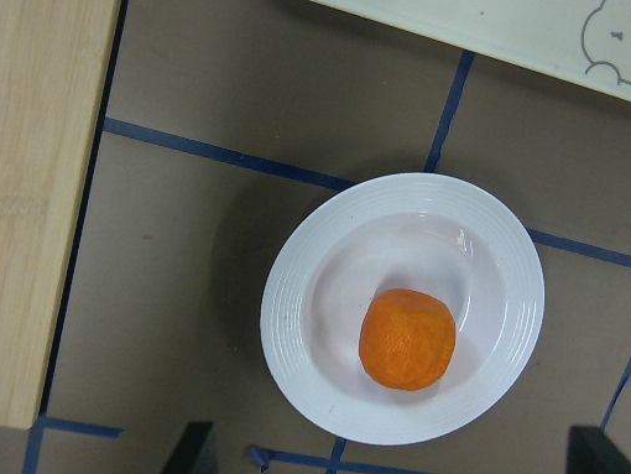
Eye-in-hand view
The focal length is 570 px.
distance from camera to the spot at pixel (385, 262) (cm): 45
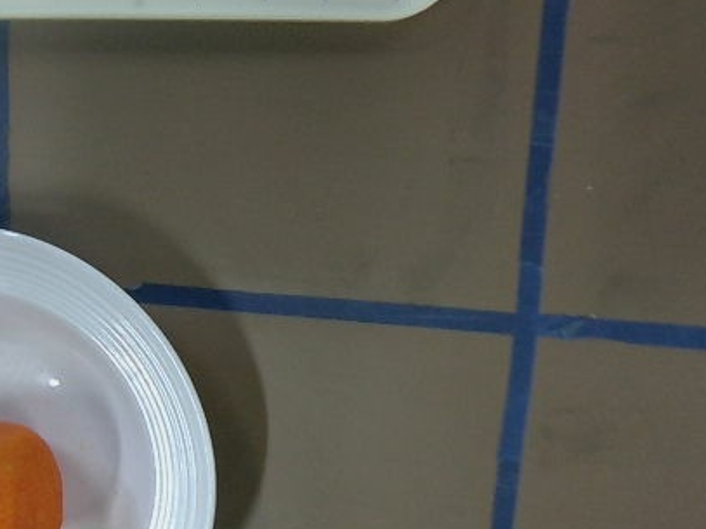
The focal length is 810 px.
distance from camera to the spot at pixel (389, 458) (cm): 37
